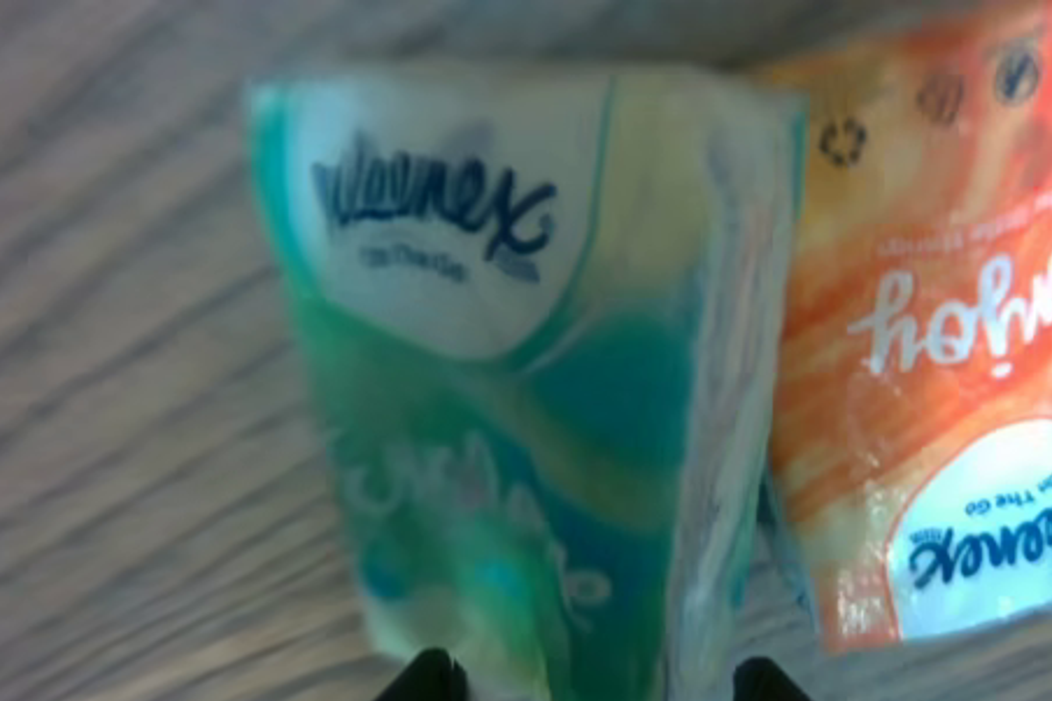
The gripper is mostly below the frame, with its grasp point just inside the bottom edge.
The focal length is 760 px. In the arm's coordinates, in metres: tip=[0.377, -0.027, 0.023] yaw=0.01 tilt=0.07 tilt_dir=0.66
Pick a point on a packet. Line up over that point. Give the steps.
Packet: pixel (999, 445)
Going straight down, the gripper lands at: (606, 560)
Offset right in the image ~ 0.049 m
Offset up in the image ~ 0.029 m
Image right, in the arm's axes = (cos(yaw), sin(yaw)) = (cos(0.01), sin(0.01)) = (1.000, 0.010)
Image up, in the arm's axes = (-sin(yaw), cos(yaw)) = (-0.010, 1.000)
Move = offset right * image right + offset up * image up = 0.049 * (1.000, 0.010) + 0.029 * (-0.010, 1.000) = (0.049, 0.029) m
New position = tip + move = (0.377, -0.027) + (0.049, 0.029) = (0.426, 0.002) m
Length of the move = sqrt(0.049**2 + 0.029**2) = 0.057 m
Lined up before the move (within 0.02 m)? 0.057 >= 0.02, so no
